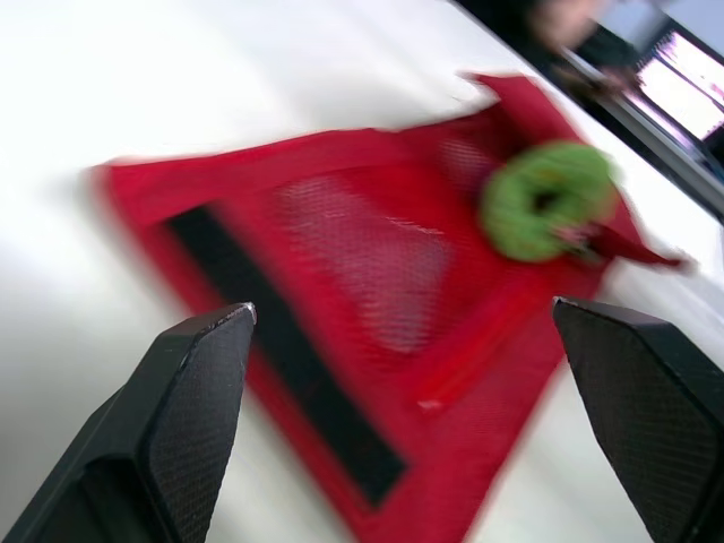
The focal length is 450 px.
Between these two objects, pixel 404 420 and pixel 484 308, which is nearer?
pixel 404 420

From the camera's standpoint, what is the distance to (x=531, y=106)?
0.266 meters

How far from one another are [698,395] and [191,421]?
0.238 ft

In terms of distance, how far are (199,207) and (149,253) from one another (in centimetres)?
2.7

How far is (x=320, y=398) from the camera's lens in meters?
0.142

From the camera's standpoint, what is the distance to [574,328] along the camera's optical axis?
0.097m

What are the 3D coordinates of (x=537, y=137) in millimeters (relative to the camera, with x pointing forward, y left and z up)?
(263, -102, 82)

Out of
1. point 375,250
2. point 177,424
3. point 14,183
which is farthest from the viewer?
point 375,250

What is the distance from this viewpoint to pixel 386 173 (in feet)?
0.795

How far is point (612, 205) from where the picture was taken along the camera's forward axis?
248 mm

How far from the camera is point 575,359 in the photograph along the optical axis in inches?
3.79

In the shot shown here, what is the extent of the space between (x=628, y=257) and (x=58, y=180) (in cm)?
28.0

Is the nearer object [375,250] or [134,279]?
[134,279]

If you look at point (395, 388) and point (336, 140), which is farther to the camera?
point (336, 140)

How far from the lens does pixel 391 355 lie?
16.6 cm

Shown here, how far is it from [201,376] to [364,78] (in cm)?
30.8

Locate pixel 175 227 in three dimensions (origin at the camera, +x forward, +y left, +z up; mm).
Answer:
(155, 66, 17)

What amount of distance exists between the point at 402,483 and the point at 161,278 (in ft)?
0.328

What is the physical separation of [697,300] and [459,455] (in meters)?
0.371

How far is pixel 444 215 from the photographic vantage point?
0.813 feet

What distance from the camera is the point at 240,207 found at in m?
0.173

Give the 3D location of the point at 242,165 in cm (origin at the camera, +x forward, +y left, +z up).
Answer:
(18.8, 5.2, 4.6)

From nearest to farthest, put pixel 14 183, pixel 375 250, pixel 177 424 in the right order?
1. pixel 177 424
2. pixel 14 183
3. pixel 375 250
